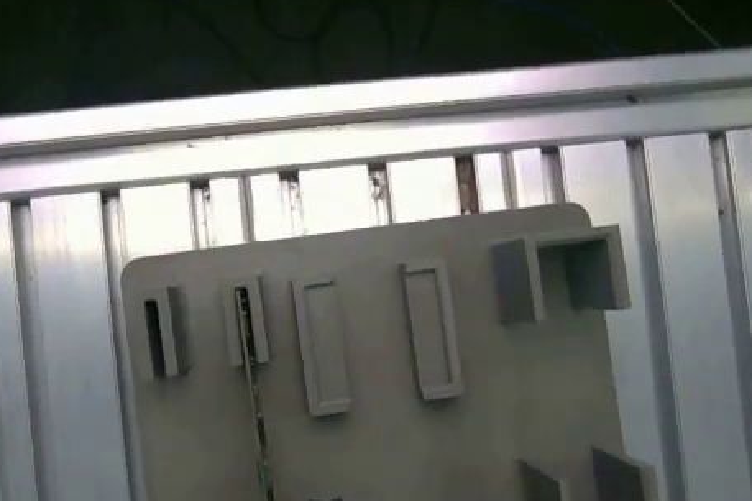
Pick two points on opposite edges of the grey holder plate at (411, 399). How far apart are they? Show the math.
Real span ≈ 20.5 cm
Edge pixels: (147, 467), (616, 407)
Span in pixels = √((616 − 147)² + (467 − 407)²) = 473 px
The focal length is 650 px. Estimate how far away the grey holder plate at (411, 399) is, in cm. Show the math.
Distance from the camera = focal length × real span ÷ span in pixels = 650 × 20.5 ÷ 473 = 28.2 cm
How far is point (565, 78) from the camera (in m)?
0.29
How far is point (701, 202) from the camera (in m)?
0.30
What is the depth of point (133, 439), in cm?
28.5
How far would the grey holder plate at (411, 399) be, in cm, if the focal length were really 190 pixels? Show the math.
Distance from the camera = focal length × real span ÷ span in pixels = 190 × 20.5 ÷ 473 = 8.2 cm
